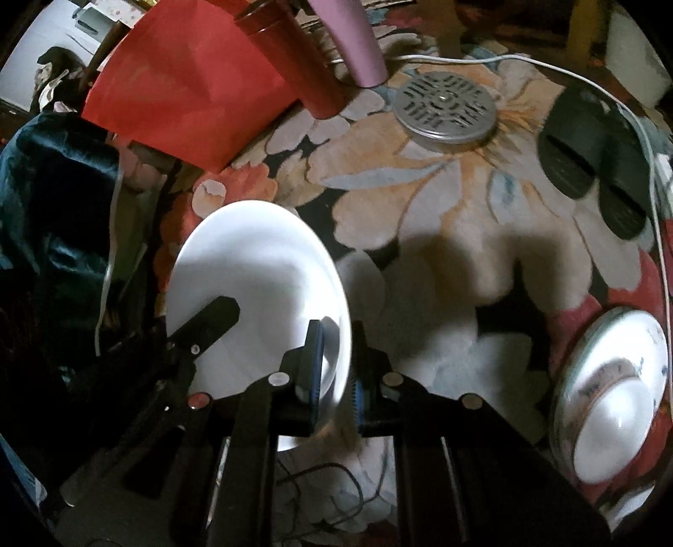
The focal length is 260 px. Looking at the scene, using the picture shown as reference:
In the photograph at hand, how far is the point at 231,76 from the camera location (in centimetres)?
27.0

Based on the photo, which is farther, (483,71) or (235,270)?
(483,71)

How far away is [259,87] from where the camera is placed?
0.310 meters

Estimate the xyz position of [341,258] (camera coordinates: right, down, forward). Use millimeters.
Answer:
(12, -11, 318)

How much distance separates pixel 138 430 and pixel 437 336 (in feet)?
0.893

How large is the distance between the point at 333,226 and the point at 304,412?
0.280 m

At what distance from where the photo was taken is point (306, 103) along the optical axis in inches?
13.45

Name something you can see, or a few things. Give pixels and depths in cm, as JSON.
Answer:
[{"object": "bowl", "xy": [253, 261], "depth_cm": 13.3}]

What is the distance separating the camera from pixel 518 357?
21.5 cm

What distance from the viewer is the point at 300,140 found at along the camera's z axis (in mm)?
381

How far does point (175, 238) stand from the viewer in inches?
18.52

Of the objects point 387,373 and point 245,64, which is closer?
point 387,373

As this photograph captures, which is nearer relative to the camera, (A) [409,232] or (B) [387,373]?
(B) [387,373]

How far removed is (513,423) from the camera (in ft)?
0.654

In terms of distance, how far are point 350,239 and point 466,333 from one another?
177 mm

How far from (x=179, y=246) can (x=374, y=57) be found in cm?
49.3

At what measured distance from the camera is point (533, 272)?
0.224 metres

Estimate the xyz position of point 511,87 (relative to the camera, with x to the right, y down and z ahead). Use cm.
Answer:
(28.0, -28.1, 25.2)
